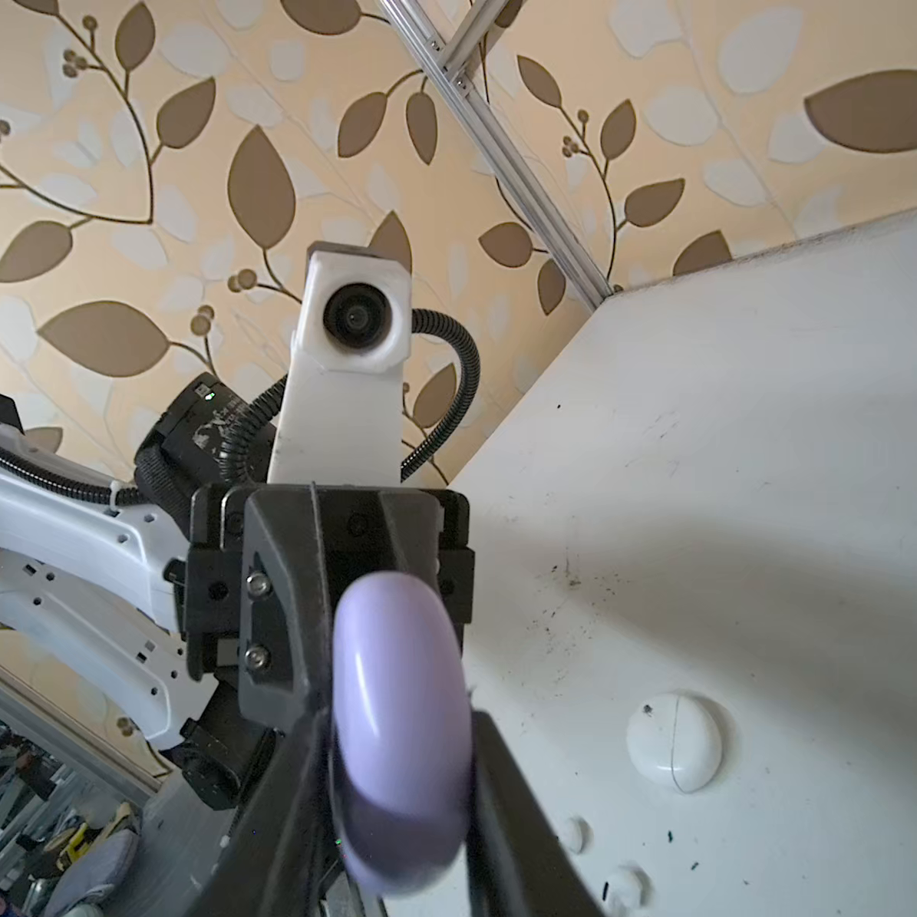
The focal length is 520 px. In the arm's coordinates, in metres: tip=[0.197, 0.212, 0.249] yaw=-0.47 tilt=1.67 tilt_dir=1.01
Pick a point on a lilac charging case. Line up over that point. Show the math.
Lilac charging case: pixel (400, 701)
Where the gripper would land: (385, 741)
Gap right in the image ≈ 0.014 m
Gap up in the image ≈ -0.011 m, ignoring height (the point only appears above the landing spot because of the viewpoint)
Image right, in the arm's axes = (cos(yaw), sin(yaw)) = (cos(-0.47), sin(-0.47)) = (0.892, -0.453)
Image up, in the arm's axes = (-sin(yaw), cos(yaw)) = (0.453, 0.892)
Move = gap right * image right + gap up * image up = 0.014 * (0.892, -0.453) + (-0.011) * (0.453, 0.892) = (0.008, -0.016) m
Goal = tip + move = (0.197, 0.212) + (0.008, -0.016) = (0.205, 0.196) m
Length of the move = sqrt(0.008^2 + (-0.016)^2) = 0.018 m
Lined up already (within 0.02 m)? 0.018 < 0.02, so yes
